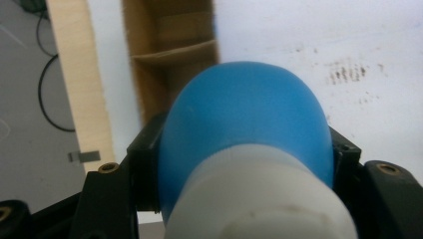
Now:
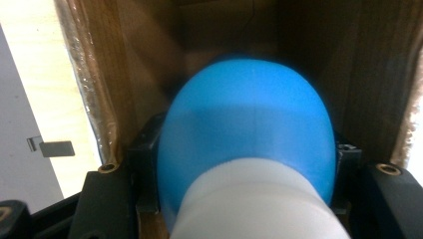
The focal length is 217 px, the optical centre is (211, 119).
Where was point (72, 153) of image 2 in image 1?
[99, 159]
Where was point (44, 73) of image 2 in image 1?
[86, 108]
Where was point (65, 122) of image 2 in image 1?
[96, 138]
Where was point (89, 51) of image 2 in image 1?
[137, 86]
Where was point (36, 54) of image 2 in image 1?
[83, 97]
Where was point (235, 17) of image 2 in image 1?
[193, 71]
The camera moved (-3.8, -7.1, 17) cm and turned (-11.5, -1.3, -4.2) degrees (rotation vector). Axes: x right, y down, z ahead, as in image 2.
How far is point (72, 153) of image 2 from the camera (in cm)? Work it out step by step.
Same point in image 1: (99, 159)
Lens distortion: small
Without the rotation = (99, 159) rotated by (11.5, 1.3, 4.2) degrees = (106, 107)
Disparity in y = 107 - 153 = -46 px
Pixels from centre = 107 - 119 = -12 px
Depth = (focal length * move down - pixels from centre * move ahead) / disparity = (217 * (-7.1) - (-12) * 17) / (-46) = (-1540.7 - (-204)) / (-46) = -1336.7 / (-46) = 29.1 cm
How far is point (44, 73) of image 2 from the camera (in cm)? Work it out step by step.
Same point in image 1: (86, 108)
Lens distortion: small
Without the rotation = (86, 108) rotated by (11.5, 1.3, 4.2) degrees = (91, 54)
Disparity in x = 91 - 44 = 47 px
Pixels from centre = 91 - 211 = -120 px
Depth = (focal length * move right - pixels from centre * move ahead) / disparity = (217 * (-3.8) - (-120) * 17) / 47 = (-824.6 - (-2040)) / 47 = 1215.4 / 47 = 25.9 cm
